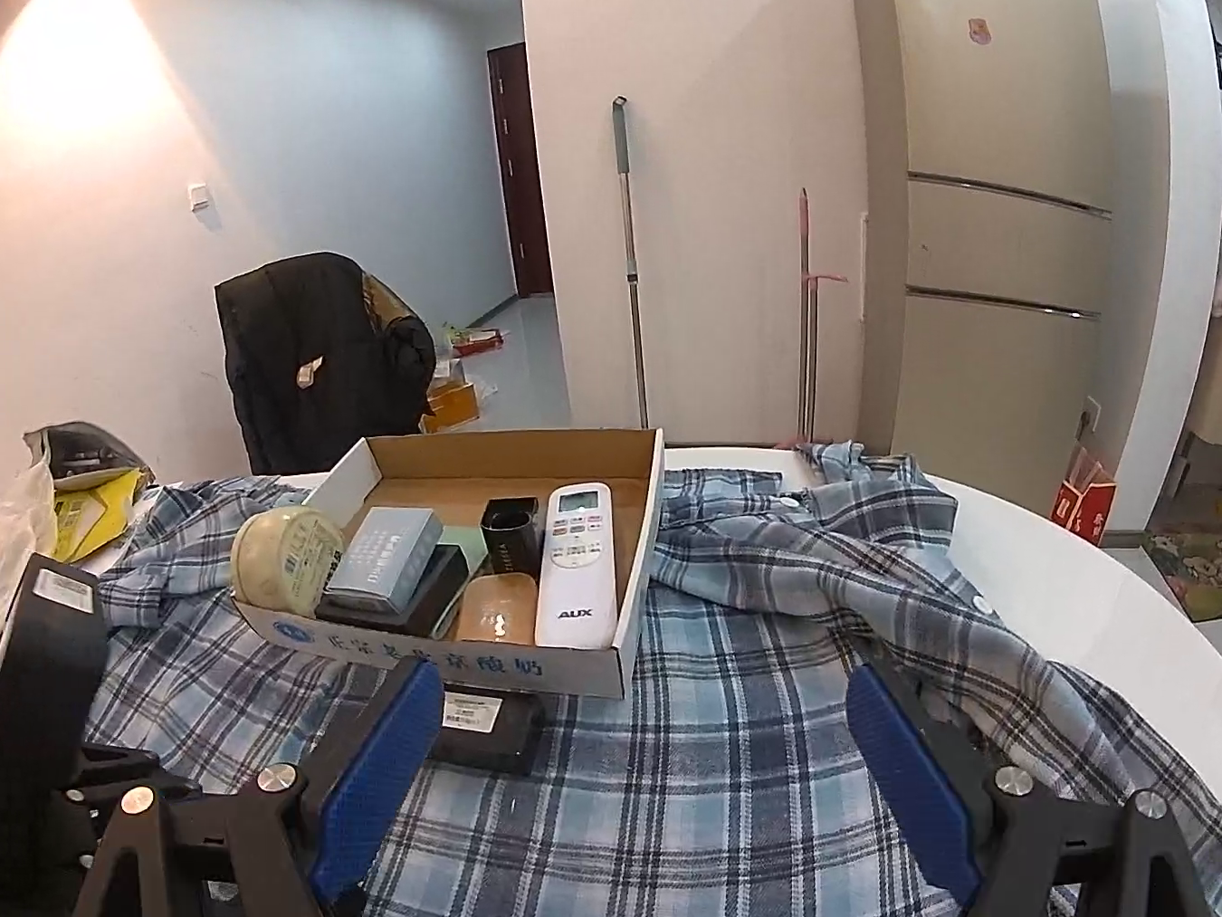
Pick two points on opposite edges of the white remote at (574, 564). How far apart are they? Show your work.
True size ≈ 4.2 cm
Edges: (541, 562), (615, 568)
Size in the image = √((615 − 541)² + (568 − 562)²) = 74 px
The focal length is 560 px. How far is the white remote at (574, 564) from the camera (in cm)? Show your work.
Depth = focal length × true size / size in the image = 560 × 4.2 / 74 = 31.8 cm
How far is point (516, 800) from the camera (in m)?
0.21
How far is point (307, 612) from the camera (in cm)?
27.4
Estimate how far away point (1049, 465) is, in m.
1.16
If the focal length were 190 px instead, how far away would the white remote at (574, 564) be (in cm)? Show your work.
Depth = focal length × true size / size in the image = 190 × 4.2 / 74 = 10.8 cm
